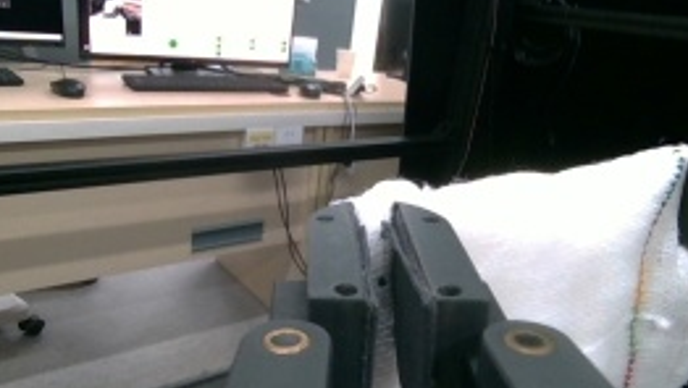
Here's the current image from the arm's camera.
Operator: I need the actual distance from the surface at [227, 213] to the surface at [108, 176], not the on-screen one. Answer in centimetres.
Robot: 59.0
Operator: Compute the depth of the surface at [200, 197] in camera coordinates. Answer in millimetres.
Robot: 1434
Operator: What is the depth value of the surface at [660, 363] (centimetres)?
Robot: 16.5
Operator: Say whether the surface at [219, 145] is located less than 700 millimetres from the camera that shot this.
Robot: no
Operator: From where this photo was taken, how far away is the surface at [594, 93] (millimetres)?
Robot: 1323
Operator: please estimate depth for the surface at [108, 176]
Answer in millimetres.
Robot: 915
